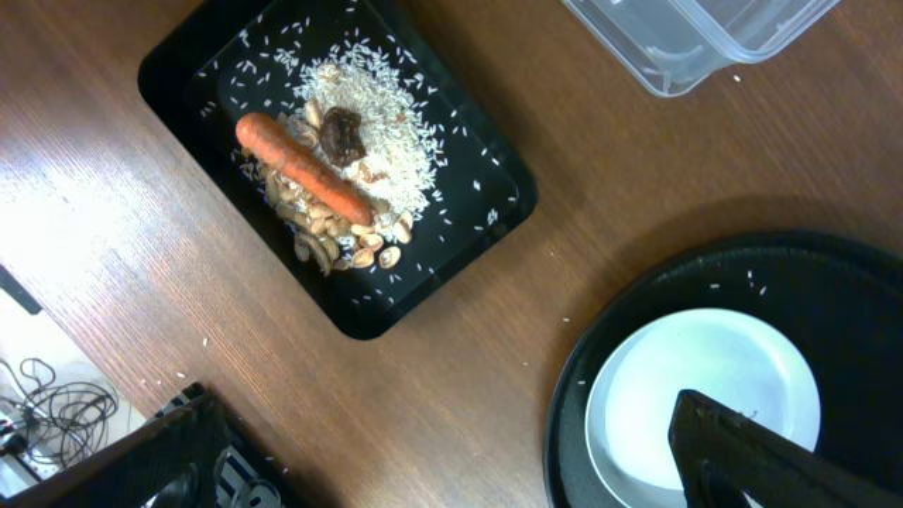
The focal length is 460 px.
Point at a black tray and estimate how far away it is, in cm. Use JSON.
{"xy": [186, 72], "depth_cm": 36.4}
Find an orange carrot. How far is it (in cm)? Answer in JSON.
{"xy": [264, 138], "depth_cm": 34.0}
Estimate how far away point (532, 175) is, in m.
0.341
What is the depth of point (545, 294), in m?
0.382
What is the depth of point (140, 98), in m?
0.374
